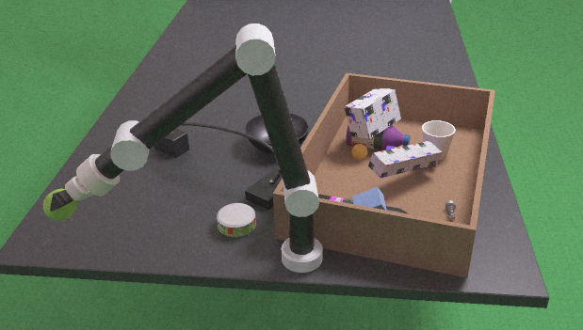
| camera depth of the box at pixel x=372, y=113 (cm) | 152 |
| the cup at pixel x=439, y=132 vs the can at pixel x=236, y=220 nearer | can |
| true distance the point at x=345, y=186 to the cup at pixel x=439, y=132 (cm) | 31 |
